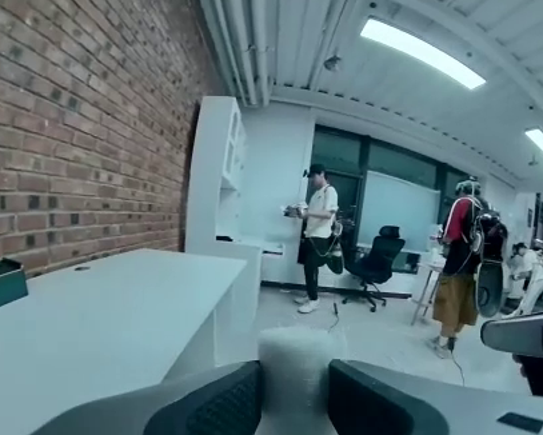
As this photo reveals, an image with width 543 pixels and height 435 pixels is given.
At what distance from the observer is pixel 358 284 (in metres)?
2.838

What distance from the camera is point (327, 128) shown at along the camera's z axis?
10.782ft

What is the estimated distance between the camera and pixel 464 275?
122.1 centimetres

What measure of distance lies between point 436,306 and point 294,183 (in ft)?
7.810

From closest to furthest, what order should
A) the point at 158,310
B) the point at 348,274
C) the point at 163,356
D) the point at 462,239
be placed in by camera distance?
the point at 163,356 → the point at 158,310 → the point at 462,239 → the point at 348,274

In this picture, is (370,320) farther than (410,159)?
No

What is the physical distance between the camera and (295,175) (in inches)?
118.50

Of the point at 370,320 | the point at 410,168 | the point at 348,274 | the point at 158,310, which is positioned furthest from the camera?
the point at 410,168

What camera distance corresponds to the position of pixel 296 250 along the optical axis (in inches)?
116.33

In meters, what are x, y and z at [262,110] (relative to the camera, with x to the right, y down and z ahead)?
(-0.161, -1.645, 3.044)

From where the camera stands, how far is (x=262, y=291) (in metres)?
2.644

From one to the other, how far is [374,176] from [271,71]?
2291 mm

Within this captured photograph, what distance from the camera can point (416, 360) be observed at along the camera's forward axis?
1146mm

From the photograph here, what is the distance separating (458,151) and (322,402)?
4715 millimetres

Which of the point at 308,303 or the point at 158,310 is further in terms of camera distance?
the point at 308,303

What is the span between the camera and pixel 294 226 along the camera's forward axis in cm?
297.2

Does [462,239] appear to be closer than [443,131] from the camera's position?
Yes

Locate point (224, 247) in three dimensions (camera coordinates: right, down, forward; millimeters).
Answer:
(-386, 239, 1647)

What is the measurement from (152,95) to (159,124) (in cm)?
19.3

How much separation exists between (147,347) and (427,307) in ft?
10.195

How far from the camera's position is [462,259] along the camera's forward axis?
122.6 centimetres

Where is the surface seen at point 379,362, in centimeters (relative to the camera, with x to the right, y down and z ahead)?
(83.2, 109.8, 117.0)

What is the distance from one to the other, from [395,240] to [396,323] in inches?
48.65
